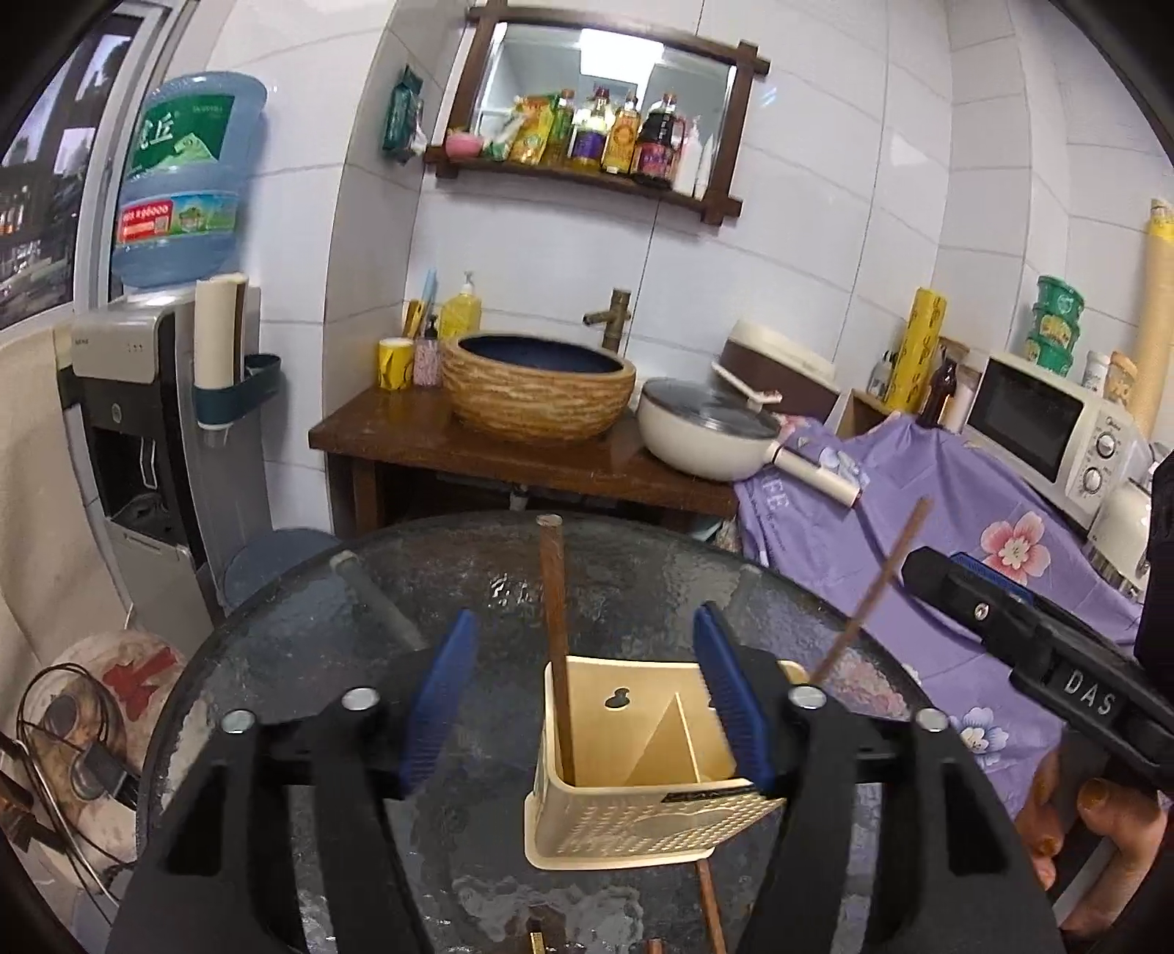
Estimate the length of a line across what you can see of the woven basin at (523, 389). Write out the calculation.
Physical size ~ 33.9 cm
Edges: (443, 376), (626, 403)
Size in the image = sqrt((626 - 443)**2 + (403 - 376)**2) = 185 px
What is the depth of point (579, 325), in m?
1.07
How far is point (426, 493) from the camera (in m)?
1.04
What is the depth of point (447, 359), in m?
0.77
